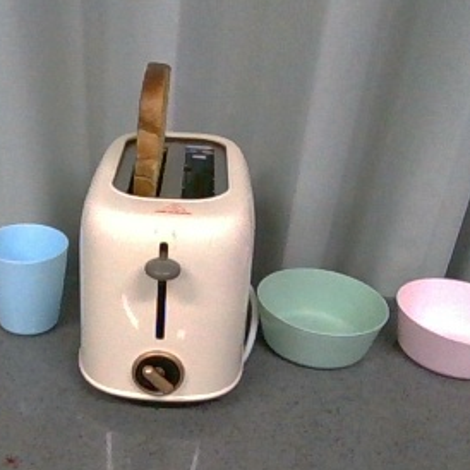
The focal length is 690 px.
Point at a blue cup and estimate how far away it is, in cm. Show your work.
Pixel: (26, 294)
Edges: (24, 223), (24, 333)
Size in pixels = 333 - 223 = 110 px
True size ≈ 10.9 cm
Depth = focal length · true size / size in pixels = 690 · 10.9 / 110 = 68.4 cm
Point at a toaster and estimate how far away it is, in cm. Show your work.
Pixel: (167, 256)
Edges: (81, 267), (251, 267)
Size in pixels = 251 - 81 = 170 px
True size ≈ 12.5 cm
Depth = focal length · true size / size in pixels = 690 · 12.5 / 170 = 50.7 cm
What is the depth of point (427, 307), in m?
0.683
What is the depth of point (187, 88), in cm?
64.9
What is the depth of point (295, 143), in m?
0.665
